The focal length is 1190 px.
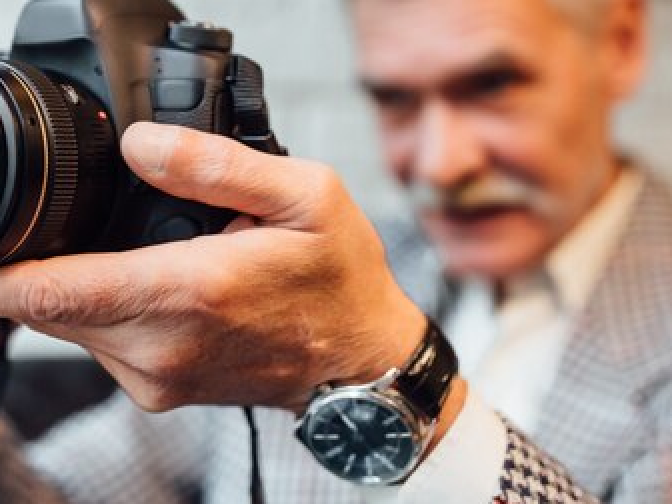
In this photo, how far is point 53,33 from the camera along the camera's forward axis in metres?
0.58

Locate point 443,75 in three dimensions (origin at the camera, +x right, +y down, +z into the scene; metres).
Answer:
(0.09, -0.14, 0.97)

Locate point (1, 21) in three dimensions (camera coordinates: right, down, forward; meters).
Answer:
(-0.33, -0.23, 1.16)

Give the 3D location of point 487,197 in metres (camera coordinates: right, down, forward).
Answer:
(0.12, -0.05, 0.98)

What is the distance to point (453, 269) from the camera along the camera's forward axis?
40.2 inches

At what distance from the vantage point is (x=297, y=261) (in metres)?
0.53

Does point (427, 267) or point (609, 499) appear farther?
point (427, 267)

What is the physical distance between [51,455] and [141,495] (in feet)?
0.27

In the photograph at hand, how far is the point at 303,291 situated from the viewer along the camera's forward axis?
1.80 feet

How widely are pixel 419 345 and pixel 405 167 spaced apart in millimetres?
443

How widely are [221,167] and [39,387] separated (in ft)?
2.09

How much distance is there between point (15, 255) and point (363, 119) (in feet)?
2.63

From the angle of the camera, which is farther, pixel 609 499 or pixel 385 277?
pixel 609 499

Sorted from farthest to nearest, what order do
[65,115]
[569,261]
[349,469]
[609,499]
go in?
[569,261] > [609,499] > [349,469] > [65,115]

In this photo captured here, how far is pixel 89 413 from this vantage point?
1080 millimetres

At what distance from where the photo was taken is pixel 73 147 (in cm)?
52

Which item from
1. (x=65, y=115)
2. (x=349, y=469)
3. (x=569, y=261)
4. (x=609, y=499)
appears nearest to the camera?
(x=65, y=115)

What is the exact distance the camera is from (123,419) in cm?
102

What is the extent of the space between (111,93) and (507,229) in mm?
505

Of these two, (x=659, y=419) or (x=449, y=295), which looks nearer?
(x=659, y=419)

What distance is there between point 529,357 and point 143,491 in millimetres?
340

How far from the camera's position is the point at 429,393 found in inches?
23.9

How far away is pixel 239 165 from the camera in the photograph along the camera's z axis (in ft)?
1.70
